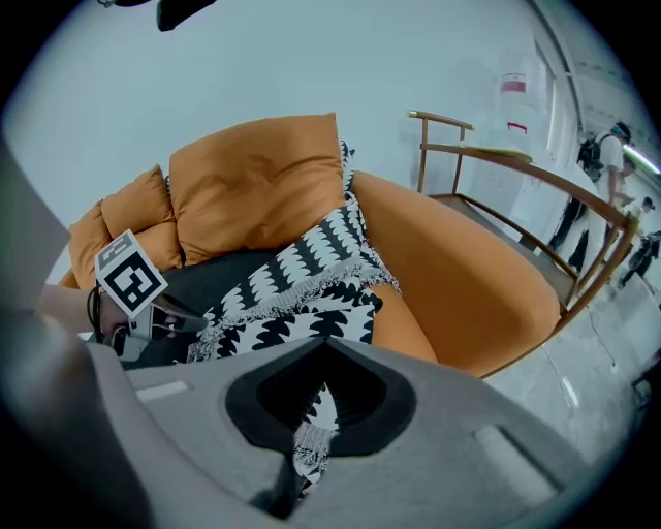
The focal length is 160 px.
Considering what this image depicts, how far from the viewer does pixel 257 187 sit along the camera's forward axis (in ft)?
1.136

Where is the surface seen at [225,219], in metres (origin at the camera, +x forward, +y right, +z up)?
(0.348, -0.263, 0.104)

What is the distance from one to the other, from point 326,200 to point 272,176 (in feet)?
0.489

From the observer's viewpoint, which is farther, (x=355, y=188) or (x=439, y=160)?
(x=439, y=160)

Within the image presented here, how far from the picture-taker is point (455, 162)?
0.610 metres

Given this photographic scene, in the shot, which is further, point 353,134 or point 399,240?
point 353,134

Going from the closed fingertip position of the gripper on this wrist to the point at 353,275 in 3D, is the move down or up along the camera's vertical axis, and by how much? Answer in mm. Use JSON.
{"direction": "up", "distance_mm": 27}

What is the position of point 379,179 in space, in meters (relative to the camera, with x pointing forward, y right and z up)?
(0.398, 0.139, 0.227)

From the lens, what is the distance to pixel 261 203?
353 millimetres

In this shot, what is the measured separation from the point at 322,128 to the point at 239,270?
421mm

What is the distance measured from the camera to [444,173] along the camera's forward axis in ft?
2.105

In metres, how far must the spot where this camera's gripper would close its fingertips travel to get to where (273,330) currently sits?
0.116

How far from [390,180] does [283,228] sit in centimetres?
54.0

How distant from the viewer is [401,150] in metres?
0.549

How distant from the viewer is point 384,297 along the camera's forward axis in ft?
0.951

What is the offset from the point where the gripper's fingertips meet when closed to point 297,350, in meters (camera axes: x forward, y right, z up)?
(-0.022, -0.012, 0.000)

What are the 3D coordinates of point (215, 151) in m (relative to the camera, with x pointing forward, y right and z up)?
(0.296, -0.289, 0.276)

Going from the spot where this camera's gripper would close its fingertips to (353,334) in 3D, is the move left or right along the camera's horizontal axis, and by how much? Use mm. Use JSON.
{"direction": "right", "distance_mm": 37}

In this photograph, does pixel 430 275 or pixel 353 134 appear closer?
pixel 430 275

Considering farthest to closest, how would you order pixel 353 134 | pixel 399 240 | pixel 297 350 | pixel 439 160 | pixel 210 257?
1. pixel 439 160
2. pixel 353 134
3. pixel 210 257
4. pixel 399 240
5. pixel 297 350

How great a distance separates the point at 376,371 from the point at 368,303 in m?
0.154

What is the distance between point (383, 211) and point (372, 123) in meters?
0.442

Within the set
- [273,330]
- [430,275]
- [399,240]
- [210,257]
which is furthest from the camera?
[210,257]

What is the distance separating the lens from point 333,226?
1.085ft

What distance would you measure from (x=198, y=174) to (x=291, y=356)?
47.7cm

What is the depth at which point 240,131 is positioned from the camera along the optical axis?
0.297 m

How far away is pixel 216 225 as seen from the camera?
34.7cm
